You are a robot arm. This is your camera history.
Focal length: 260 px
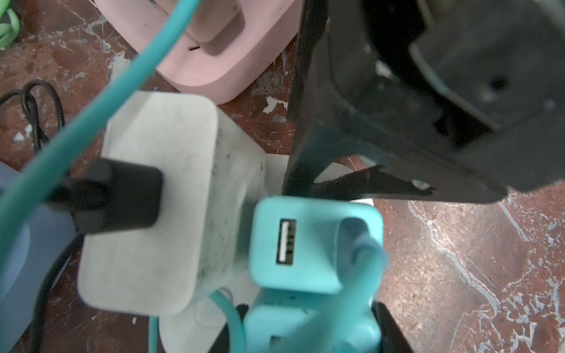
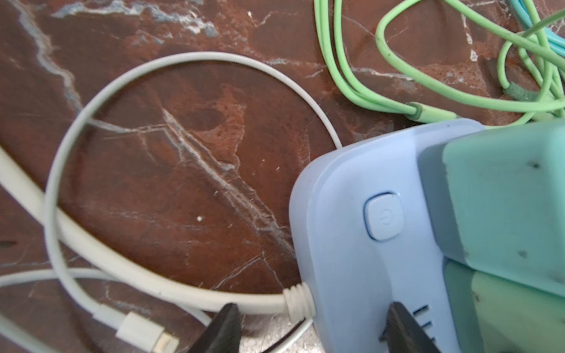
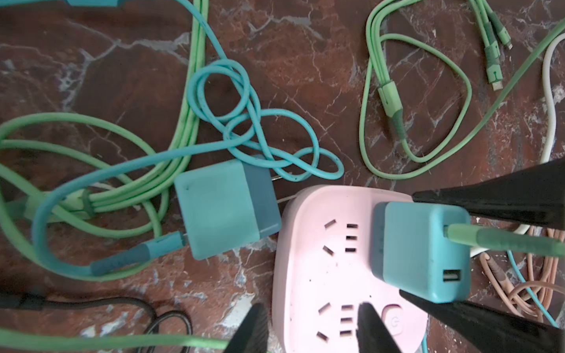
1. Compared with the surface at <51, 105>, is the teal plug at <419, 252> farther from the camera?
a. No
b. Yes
a
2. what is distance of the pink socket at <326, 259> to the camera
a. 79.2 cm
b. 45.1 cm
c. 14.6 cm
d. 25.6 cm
c
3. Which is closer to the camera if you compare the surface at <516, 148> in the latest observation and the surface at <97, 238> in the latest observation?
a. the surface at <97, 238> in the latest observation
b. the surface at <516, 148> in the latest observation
a
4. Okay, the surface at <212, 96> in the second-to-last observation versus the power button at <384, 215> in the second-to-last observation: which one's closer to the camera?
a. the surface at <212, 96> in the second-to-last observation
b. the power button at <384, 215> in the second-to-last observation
b
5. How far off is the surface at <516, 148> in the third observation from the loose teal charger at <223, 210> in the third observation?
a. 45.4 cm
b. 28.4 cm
b
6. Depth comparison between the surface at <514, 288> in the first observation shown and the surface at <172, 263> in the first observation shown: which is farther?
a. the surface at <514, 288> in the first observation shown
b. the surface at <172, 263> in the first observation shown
a
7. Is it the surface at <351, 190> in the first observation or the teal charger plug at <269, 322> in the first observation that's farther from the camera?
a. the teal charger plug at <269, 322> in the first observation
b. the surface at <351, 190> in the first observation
b
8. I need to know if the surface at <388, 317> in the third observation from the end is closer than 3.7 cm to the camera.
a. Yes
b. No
b
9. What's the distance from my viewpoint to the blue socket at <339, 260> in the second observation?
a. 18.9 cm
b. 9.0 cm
b
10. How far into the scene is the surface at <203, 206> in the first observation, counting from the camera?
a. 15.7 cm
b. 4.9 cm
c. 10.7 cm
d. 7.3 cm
d
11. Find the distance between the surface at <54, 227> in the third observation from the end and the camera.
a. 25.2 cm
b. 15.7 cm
b
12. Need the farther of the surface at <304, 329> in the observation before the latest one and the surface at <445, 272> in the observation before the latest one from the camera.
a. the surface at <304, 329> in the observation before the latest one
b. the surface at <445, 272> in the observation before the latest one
a
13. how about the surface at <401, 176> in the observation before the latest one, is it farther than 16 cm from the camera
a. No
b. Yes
a
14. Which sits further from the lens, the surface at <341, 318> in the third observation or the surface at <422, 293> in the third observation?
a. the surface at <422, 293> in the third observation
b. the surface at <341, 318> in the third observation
b
